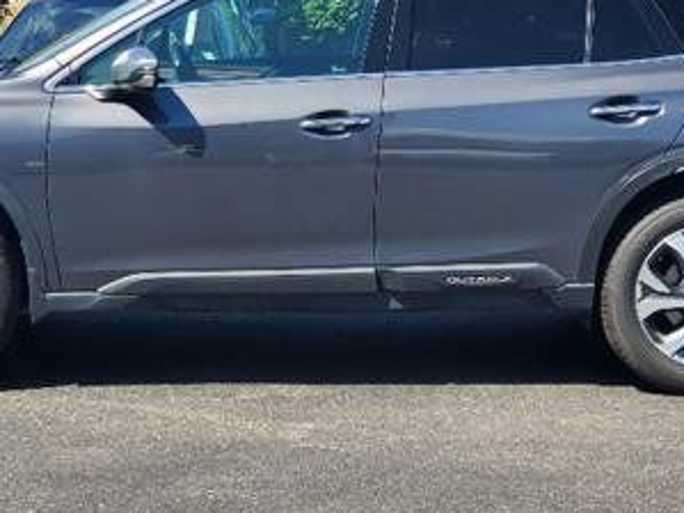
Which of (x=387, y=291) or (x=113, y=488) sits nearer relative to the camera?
(x=113, y=488)

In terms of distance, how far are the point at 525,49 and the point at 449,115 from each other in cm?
41

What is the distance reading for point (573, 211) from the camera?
255 inches

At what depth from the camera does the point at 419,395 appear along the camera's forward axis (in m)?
6.60

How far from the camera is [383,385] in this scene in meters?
6.75

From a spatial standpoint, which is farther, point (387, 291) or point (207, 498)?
point (387, 291)

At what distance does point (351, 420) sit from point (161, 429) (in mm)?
670

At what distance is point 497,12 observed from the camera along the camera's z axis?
21.6ft

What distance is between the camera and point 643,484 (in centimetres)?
544

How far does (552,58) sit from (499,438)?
1.50 meters

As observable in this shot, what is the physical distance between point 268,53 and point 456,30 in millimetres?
711

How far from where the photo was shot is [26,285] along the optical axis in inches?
260

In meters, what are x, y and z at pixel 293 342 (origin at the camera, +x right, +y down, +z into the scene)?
(-0.21, 0.37, 7.55)

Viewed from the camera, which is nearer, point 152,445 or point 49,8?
point 152,445

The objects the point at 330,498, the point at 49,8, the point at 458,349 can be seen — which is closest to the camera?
the point at 330,498

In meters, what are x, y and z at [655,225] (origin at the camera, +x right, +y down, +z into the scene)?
(1.16, -0.11, 6.50)

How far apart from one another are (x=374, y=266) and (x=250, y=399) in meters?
0.67

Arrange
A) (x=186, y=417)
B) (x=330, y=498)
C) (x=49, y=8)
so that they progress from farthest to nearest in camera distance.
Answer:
1. (x=49, y=8)
2. (x=186, y=417)
3. (x=330, y=498)

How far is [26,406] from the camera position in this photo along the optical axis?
6.43m

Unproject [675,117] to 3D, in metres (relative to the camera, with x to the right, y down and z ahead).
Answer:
(1.23, -0.51, 6.45)

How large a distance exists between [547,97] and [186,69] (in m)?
1.35

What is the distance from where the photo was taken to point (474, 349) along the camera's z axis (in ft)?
24.3

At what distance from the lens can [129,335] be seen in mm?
7709
